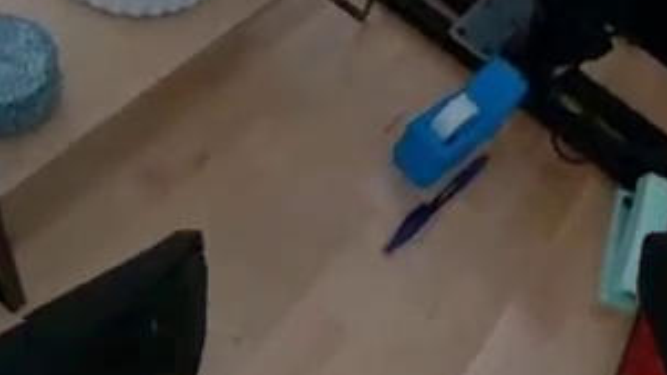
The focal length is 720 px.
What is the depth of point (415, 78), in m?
0.69
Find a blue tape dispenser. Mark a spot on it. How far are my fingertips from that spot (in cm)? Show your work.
Where the fingertips would meet: pixel (423, 265), depth ≈ 11.0 cm
Blue tape dispenser: pixel (448, 132), depth ≈ 59.1 cm
Forward = object depth - fingertip depth = 59.1 - 11.0 = 48.1 cm
Right of the fingertips ≈ 6.5 cm
Down from the fingertips ≈ -2.6 cm
Distance = sqrt(forward^2 + right^2 + down^2) = sqrt(48.1^2 + 6.5^2 + (-2.6)^2) = 48.6 cm
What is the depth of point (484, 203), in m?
0.63
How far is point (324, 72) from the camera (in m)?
0.66
